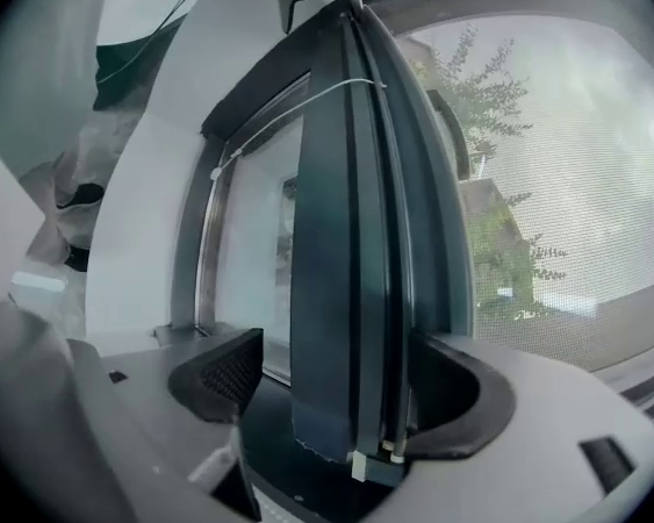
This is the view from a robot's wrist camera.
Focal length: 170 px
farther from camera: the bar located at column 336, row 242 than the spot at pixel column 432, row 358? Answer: Yes
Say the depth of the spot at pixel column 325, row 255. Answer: It's roughly 13.6 cm from the lens.
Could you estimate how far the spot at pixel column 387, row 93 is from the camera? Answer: Close to 11.0 cm.
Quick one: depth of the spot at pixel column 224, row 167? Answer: The spot at pixel column 224, row 167 sits about 60.0 cm away.
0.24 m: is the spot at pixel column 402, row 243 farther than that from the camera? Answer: No
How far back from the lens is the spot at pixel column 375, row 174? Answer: Close to 10.5 cm.
